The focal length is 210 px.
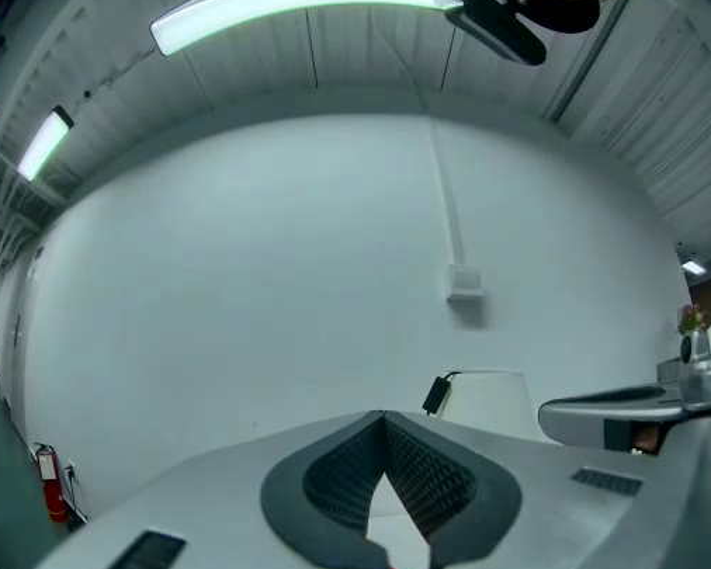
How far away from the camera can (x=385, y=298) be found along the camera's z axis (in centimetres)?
53.5

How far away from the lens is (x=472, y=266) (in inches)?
19.63

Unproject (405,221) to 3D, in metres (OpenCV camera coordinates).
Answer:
(0.147, -0.193, 0.620)

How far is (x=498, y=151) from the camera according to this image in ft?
2.45

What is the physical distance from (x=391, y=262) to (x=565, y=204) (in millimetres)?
835

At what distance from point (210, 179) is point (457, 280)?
1024 millimetres

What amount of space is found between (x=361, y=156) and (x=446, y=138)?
390 millimetres

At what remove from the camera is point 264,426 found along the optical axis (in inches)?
17.40

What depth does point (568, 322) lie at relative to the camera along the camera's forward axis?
0.46m

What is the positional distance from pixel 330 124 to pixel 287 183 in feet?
1.32

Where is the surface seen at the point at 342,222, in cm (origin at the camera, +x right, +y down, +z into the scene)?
(-4.2, -18.6, 63.4)

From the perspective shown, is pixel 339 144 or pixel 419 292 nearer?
pixel 419 292

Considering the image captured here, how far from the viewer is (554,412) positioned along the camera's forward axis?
9.4 cm

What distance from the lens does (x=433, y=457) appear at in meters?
0.06

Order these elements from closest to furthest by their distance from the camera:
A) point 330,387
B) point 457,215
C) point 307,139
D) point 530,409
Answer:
point 530,409
point 330,387
point 457,215
point 307,139

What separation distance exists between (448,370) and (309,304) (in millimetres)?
389

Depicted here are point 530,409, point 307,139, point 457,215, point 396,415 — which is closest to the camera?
point 396,415

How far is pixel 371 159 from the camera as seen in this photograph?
0.74m

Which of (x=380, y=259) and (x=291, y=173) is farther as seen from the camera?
(x=291, y=173)

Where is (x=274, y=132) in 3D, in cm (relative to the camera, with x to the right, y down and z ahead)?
(-38.3, -69.8, 86.9)

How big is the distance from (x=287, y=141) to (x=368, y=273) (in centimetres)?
72.4

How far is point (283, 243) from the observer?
0.63 m

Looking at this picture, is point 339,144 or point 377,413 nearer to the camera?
point 377,413
